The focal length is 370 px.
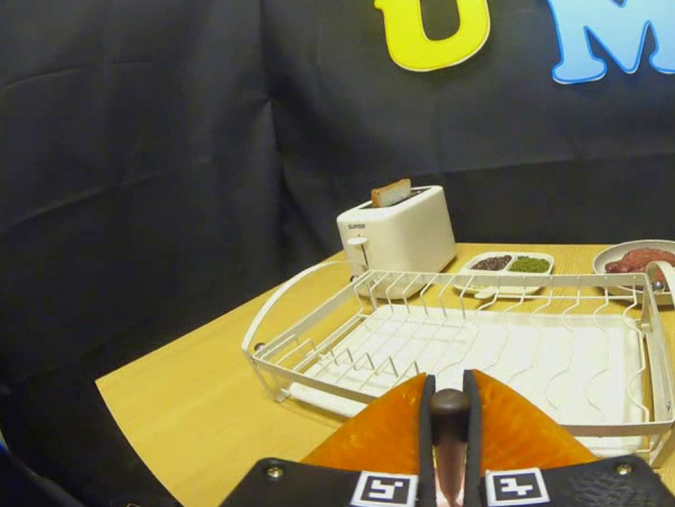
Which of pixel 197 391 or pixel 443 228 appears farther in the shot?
pixel 443 228

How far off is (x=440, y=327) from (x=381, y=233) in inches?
7.47

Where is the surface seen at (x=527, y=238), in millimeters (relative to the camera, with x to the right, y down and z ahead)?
(403, -33, 713)

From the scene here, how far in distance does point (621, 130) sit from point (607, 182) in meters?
0.122

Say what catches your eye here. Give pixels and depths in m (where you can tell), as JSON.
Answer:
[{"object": "white toaster", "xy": [398, 233], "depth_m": 0.566}, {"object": "orange plate", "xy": [383, 447]}, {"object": "spoon", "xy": [450, 486]}, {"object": "white wire dish rack", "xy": [349, 340]}, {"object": "small two-part dish", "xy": [510, 265]}]

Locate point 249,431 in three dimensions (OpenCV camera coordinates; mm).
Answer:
(-108, 211, 343)

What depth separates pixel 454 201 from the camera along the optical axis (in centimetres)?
80.1

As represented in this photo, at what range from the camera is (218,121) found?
929 mm

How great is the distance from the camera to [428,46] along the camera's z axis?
0.684 meters

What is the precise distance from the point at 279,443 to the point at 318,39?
1.055m

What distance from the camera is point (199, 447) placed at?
12.69 inches

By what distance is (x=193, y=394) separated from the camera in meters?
0.433

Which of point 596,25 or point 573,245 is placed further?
point 573,245

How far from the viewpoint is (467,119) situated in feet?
2.285

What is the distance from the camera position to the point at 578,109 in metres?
0.525

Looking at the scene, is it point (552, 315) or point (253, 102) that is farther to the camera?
point (253, 102)

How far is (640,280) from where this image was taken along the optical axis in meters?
0.315

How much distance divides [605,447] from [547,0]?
0.818 m
